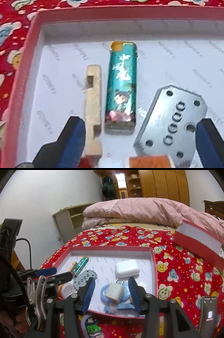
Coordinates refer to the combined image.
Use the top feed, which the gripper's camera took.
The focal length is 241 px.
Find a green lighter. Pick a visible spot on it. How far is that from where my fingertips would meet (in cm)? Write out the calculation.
Where the fingertips would meet: pixel (138, 123), depth ≈ 13.1 cm
Green lighter: pixel (122, 93), depth ≈ 18.3 cm
Ahead = object depth - fingertip depth = 18.3 - 13.1 = 5.2 cm
Right of the fingertips ≈ -1.2 cm
Down from the fingertips ≈ -1.0 cm
Distance = sqrt(ahead^2 + right^2 + down^2) = sqrt(5.2^2 + (-1.2)^2 + (-1.0)^2) = 5.4 cm
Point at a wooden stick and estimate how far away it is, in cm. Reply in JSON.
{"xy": [93, 110], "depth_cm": 17.2}
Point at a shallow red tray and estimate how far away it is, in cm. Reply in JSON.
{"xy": [19, 75], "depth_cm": 16.5}
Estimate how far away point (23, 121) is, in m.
0.162
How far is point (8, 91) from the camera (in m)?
0.181
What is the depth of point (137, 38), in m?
0.234
